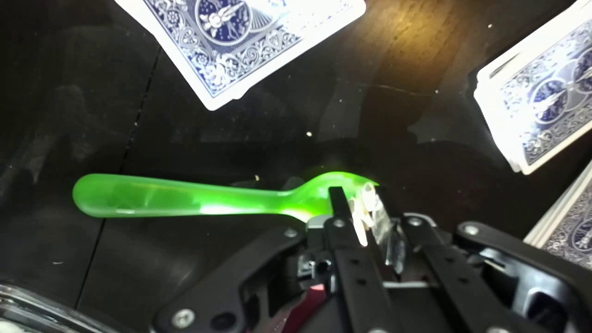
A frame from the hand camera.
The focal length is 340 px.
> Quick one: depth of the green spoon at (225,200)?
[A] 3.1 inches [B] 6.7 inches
[B]
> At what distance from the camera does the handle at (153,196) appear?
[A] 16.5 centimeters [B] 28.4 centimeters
[A]
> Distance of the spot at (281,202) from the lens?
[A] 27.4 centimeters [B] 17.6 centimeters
[B]
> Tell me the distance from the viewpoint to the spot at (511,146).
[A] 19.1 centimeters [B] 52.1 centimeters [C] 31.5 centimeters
[A]
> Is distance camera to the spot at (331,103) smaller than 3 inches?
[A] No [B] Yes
[A]
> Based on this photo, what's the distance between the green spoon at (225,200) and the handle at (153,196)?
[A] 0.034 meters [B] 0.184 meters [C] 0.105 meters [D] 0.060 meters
[A]
